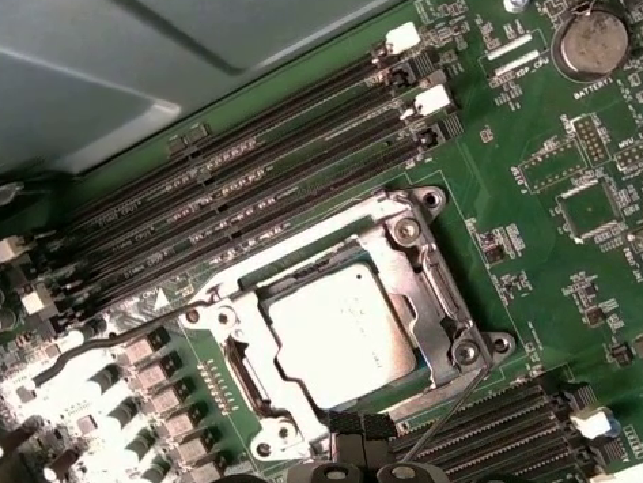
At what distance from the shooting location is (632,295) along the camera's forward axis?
0.588 ft

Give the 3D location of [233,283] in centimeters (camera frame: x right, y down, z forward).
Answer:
(-3.1, 1.5, 19.1)

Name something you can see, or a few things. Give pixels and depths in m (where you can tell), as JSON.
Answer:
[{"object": "round coin battery", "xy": [589, 40], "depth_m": 0.164}, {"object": "cpu cover", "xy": [431, 294], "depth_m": 0.180}, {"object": "thin wire lever", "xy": [439, 422]}]

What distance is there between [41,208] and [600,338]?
7.98 inches

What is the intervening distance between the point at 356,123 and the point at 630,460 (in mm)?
151

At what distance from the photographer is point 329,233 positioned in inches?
7.28

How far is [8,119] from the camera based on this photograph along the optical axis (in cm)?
12.6

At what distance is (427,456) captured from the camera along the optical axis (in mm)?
190

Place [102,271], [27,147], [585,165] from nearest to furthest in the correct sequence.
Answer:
[27,147], [585,165], [102,271]

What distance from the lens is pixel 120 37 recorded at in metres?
0.109

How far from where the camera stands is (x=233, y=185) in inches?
7.31

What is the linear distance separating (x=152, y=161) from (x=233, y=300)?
56 millimetres

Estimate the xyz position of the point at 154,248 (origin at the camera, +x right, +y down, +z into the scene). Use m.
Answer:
(-0.060, 0.002, 0.193)

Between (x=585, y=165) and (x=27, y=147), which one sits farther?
(x=585, y=165)

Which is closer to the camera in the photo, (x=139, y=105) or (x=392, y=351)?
(x=139, y=105)

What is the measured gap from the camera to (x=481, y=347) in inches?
7.17

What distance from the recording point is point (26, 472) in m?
0.211

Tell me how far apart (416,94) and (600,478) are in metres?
0.148
